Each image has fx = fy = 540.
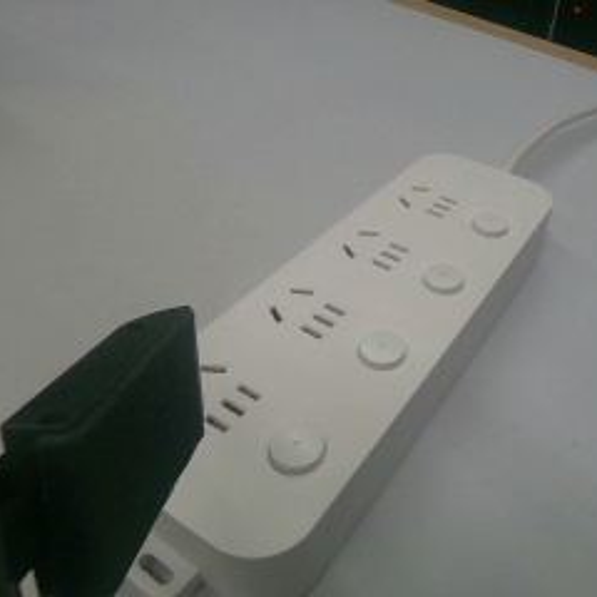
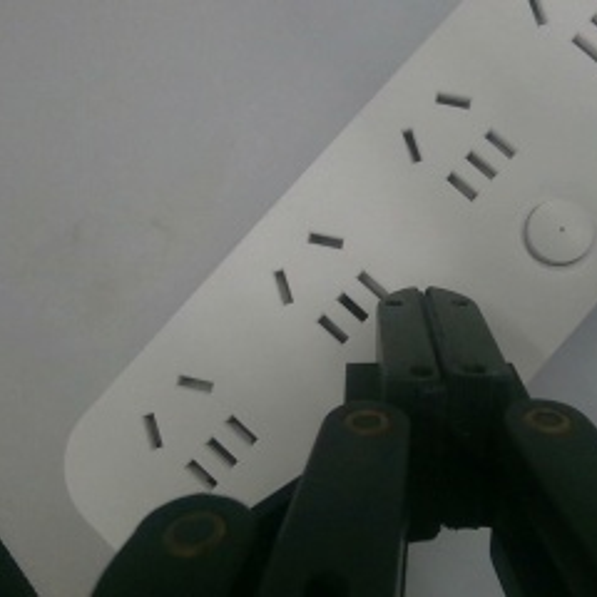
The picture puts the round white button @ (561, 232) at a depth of 11.6 centimeters.
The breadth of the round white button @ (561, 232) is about 1.4 centimeters.
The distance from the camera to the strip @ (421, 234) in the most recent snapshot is 11.8 centimeters.
